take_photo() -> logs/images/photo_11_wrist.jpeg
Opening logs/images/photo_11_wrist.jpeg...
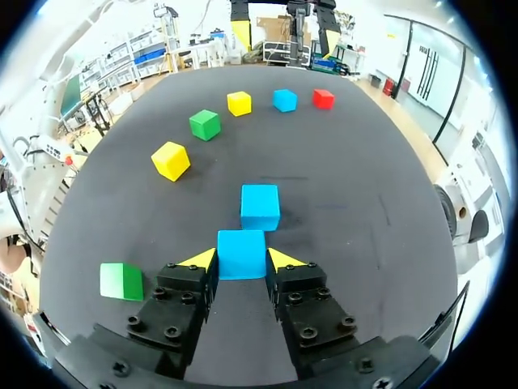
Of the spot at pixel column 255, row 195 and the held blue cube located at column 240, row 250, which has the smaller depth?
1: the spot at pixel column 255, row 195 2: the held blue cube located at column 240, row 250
2
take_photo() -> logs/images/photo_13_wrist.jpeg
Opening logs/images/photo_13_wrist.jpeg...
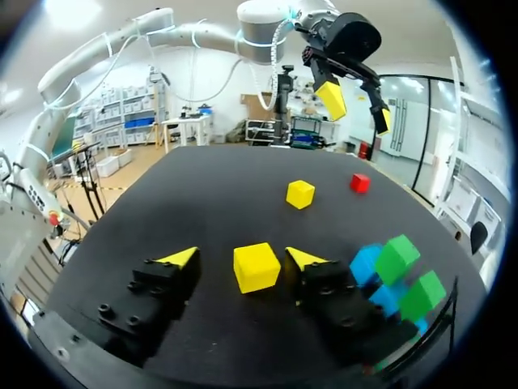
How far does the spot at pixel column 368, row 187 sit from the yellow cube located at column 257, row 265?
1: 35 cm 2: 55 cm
1
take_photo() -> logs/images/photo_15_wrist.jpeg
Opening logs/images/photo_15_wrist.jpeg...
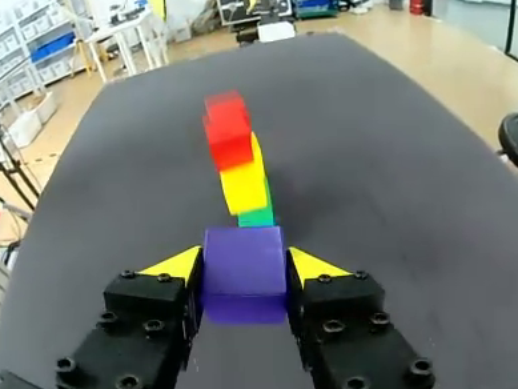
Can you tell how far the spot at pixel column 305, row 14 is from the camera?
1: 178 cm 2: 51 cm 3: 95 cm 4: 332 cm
4
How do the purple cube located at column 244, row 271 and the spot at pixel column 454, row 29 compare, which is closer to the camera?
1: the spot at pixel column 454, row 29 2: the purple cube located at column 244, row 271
2
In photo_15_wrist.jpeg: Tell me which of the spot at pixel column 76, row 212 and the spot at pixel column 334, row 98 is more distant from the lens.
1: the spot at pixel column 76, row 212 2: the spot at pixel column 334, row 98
2
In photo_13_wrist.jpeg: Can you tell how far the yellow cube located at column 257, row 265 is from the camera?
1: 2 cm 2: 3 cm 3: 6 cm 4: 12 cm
4
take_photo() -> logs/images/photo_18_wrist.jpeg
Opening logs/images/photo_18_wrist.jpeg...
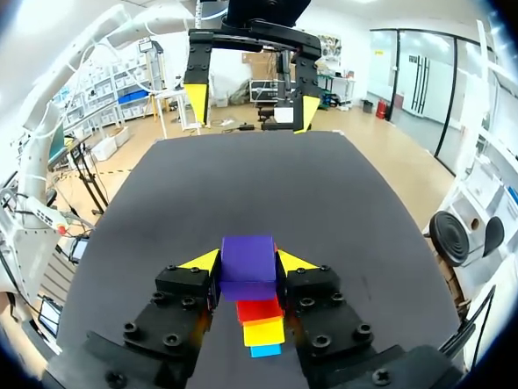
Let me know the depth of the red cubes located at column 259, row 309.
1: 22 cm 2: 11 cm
2
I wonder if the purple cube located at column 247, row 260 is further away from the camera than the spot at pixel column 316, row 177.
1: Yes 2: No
2
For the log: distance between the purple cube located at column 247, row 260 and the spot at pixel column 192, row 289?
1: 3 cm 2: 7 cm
1
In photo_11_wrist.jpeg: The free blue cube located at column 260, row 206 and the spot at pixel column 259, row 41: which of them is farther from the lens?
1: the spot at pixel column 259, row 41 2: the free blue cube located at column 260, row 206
1
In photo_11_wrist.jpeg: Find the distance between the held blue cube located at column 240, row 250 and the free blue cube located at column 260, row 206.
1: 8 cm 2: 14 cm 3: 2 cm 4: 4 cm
4
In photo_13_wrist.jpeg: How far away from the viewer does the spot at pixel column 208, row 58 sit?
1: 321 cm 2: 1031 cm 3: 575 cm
1
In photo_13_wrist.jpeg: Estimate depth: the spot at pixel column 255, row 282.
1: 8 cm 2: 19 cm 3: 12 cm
3
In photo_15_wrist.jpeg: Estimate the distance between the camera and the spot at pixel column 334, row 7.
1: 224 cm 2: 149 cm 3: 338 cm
3
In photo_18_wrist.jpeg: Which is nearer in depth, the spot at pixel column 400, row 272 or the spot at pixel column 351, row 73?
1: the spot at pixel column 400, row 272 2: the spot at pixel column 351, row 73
1
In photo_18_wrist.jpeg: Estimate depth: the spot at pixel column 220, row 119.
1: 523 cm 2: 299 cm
2
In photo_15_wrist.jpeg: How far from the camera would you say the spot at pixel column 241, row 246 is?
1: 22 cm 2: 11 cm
2
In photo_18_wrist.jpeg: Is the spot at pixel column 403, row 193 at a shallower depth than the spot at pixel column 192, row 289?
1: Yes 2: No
2
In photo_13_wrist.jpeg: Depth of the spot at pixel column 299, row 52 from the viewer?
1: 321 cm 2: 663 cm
1
